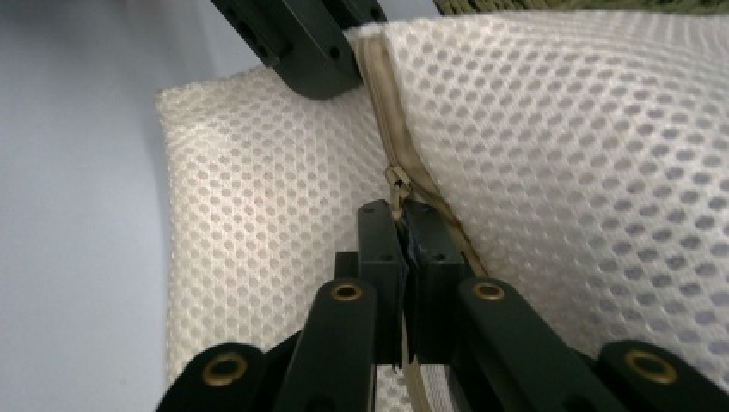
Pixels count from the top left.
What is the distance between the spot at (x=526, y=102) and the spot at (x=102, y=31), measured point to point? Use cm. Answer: 16.4
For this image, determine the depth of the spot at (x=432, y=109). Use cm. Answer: 8.3
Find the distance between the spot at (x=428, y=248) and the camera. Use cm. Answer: 7.1
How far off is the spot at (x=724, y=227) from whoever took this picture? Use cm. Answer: 6.1
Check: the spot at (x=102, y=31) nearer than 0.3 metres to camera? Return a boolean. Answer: true
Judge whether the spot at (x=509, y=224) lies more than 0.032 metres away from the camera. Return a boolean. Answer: true
